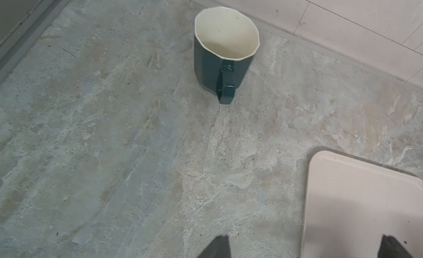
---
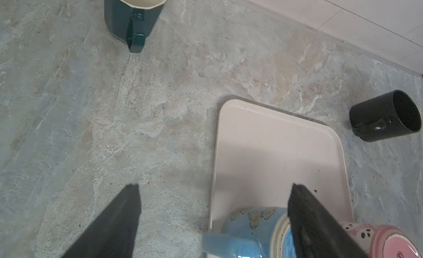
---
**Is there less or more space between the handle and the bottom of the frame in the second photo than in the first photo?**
More.

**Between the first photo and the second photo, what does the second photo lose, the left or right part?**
Left.

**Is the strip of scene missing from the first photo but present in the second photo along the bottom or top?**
Bottom.

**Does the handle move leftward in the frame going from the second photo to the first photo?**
No.

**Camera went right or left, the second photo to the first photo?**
Left.

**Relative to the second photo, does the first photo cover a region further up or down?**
Up.

